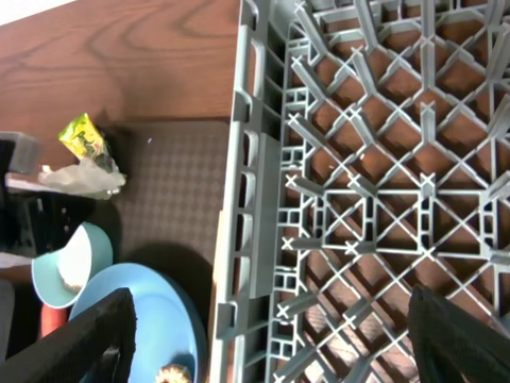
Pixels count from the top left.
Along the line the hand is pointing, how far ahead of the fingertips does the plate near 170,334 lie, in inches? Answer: 9.2 inches.
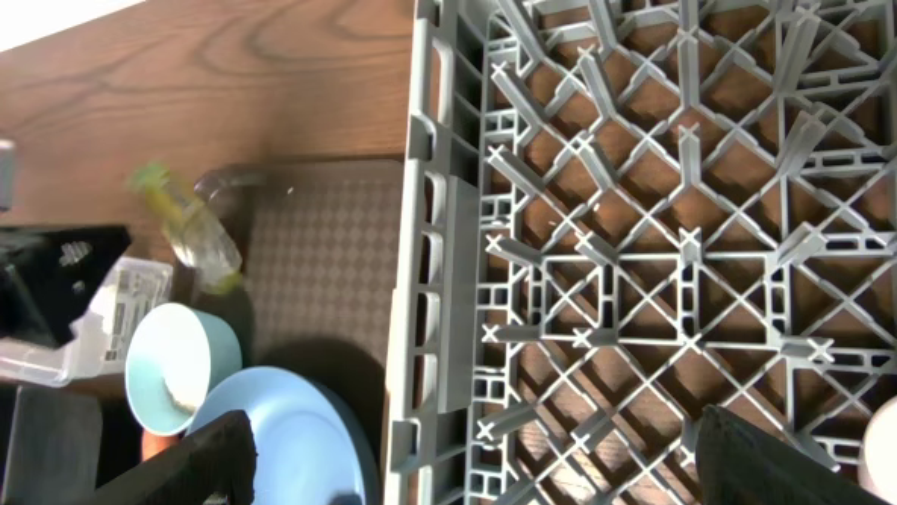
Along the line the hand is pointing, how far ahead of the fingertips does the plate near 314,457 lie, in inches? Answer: 9.6 inches.
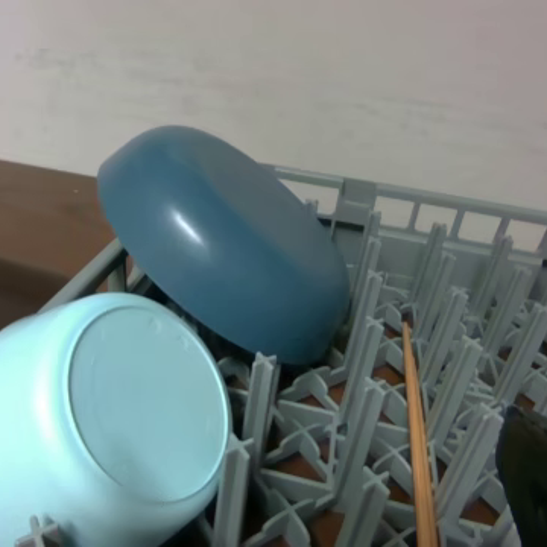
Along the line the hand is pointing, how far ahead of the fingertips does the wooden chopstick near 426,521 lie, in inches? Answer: 4.1 inches.
